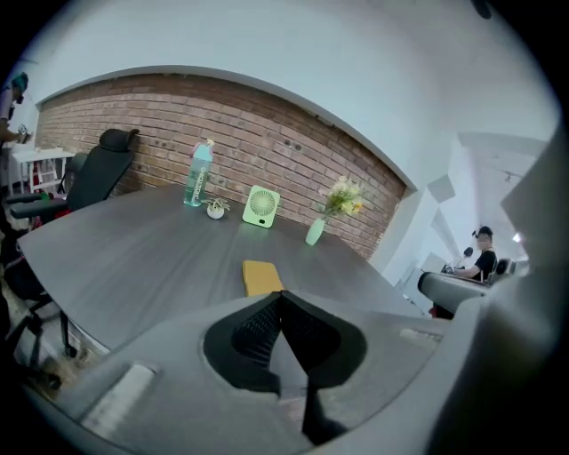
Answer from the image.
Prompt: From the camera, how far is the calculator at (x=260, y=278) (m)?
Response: Maybe 0.266m.

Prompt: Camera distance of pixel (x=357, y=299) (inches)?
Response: That's 13.4in.

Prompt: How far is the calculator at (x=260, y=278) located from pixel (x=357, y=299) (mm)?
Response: Just about 301mm.

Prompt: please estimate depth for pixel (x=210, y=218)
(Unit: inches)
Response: Its depth is about 18.4in.

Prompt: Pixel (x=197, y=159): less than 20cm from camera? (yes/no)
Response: no

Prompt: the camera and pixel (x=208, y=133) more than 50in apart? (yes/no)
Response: no

